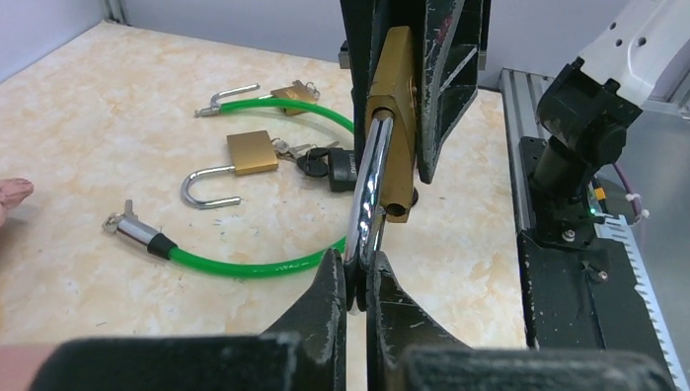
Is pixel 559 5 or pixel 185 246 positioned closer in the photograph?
pixel 185 246

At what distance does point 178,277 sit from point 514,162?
0.427 meters

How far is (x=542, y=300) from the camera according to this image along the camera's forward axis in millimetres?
400

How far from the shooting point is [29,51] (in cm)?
66.6

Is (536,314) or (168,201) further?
(168,201)

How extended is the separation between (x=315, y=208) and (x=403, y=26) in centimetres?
31.8

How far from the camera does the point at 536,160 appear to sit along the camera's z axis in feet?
1.819

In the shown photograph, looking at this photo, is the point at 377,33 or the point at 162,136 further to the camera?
the point at 162,136

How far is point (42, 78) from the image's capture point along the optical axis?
2.043ft

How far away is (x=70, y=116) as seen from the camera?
56.2 centimetres

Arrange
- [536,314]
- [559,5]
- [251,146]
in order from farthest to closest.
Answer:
[559,5]
[251,146]
[536,314]

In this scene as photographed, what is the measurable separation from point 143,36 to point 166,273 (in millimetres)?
517

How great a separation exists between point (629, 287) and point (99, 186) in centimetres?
56.7

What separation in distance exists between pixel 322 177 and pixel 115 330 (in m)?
0.261

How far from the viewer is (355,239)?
12.4cm

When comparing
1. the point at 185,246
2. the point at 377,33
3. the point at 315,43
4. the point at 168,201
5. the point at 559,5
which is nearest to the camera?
the point at 377,33

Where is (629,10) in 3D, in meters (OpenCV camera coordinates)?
(0.263, -0.171, 0.386)

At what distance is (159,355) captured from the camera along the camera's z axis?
0.110ft

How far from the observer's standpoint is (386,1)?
0.182 meters

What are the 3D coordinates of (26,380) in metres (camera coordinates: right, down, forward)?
(-0.217, 0.126, 0.292)

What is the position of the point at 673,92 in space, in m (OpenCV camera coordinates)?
(0.551, -0.173, 0.693)

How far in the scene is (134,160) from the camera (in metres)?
0.509

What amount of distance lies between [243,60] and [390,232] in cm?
41.9
